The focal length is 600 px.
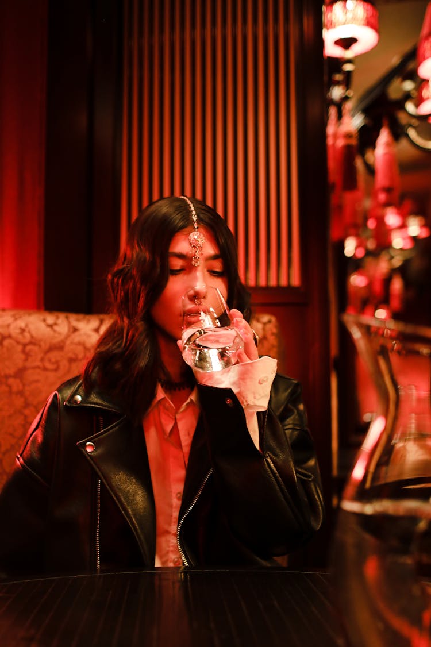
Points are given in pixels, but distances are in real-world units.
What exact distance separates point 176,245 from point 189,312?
1.14 ft

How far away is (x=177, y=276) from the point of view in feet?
5.19

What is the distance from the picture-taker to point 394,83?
17.7ft

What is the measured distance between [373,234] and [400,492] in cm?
566

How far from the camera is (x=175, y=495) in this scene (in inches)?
58.9

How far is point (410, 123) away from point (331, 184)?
2.66 feet

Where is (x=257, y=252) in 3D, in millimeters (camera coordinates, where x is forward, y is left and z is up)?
(2652, -186, 313)

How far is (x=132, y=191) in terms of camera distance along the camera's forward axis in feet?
8.74

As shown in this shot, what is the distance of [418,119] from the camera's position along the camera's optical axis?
4781 mm

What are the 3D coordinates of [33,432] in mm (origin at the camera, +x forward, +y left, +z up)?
(1539, 465, -279)

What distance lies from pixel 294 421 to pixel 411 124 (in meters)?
4.12

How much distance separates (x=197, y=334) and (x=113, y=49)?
1808mm

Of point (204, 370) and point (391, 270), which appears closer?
point (204, 370)

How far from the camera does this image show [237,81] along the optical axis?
265cm

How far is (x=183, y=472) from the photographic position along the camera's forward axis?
152cm

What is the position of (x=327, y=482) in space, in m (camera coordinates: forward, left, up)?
(2.34, -0.43, -0.62)

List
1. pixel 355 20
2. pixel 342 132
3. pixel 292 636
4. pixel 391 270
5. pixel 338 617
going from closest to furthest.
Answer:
1. pixel 338 617
2. pixel 292 636
3. pixel 355 20
4. pixel 342 132
5. pixel 391 270

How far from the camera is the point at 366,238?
31.9ft

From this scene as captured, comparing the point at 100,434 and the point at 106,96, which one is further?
the point at 106,96

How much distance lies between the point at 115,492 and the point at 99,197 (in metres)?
1.49

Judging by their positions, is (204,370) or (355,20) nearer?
(204,370)

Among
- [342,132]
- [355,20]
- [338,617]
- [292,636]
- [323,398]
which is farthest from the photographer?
[342,132]

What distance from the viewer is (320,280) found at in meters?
2.47
